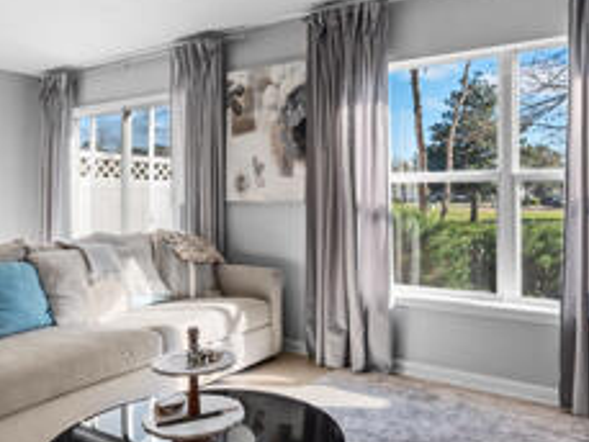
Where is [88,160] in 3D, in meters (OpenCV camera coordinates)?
(-2.04, -0.63, 5.60)

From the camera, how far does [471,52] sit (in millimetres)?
3206

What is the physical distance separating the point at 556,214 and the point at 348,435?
165cm

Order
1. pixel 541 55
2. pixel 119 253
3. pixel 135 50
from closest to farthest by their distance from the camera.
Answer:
pixel 541 55 → pixel 119 253 → pixel 135 50

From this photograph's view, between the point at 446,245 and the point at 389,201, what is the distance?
45cm

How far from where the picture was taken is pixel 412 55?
345cm

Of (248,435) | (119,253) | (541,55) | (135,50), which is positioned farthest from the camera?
(135,50)

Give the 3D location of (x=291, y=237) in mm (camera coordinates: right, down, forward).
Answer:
(-9, 104, 4108)

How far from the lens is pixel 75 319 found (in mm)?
3135

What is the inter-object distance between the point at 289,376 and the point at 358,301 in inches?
25.3

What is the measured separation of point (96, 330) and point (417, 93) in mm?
2351

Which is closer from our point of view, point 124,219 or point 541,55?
point 541,55

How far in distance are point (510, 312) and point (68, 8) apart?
11.3 ft

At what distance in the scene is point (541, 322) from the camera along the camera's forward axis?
3.01 m

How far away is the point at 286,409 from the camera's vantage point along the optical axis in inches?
79.2

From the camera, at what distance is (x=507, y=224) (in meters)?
3.20

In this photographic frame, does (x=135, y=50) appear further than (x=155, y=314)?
Yes

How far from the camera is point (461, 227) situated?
3.40 metres

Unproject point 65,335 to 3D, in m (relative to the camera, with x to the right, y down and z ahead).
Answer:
(-1.11, 0.54, 2.79)

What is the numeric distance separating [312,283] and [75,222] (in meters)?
2.92

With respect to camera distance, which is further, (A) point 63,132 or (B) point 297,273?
(A) point 63,132

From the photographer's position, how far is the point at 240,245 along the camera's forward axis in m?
4.39

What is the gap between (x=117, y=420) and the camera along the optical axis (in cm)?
195
